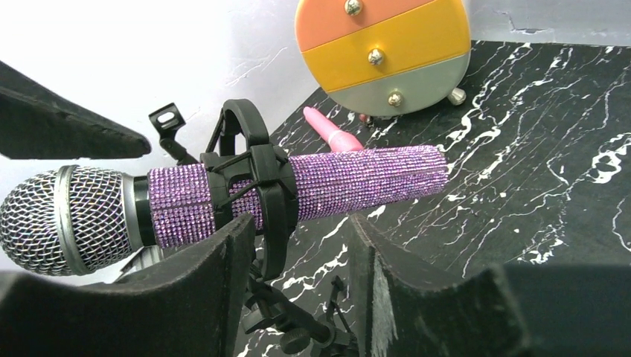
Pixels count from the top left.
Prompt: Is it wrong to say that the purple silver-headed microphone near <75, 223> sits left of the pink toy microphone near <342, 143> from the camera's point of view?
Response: no

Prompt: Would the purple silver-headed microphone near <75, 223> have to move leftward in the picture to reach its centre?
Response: no

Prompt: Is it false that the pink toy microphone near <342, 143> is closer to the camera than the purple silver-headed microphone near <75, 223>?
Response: yes

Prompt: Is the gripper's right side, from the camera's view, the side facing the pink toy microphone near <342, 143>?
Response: yes

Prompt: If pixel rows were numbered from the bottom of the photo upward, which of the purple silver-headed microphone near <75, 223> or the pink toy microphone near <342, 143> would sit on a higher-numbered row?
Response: the pink toy microphone

